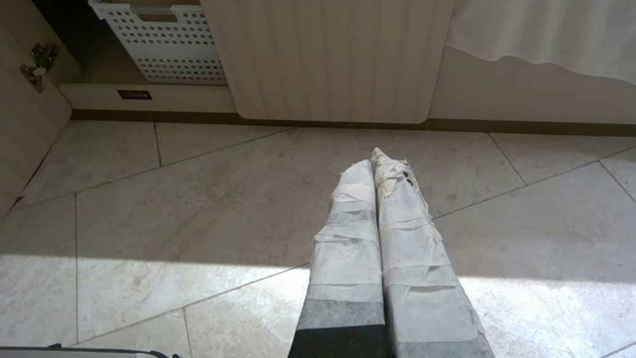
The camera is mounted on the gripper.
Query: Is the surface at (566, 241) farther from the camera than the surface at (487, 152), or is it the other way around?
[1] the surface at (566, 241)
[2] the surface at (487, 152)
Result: 2
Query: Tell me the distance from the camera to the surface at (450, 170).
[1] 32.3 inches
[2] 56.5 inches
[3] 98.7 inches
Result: 1
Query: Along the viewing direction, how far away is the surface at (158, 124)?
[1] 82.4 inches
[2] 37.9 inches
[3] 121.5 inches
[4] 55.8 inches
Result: 2
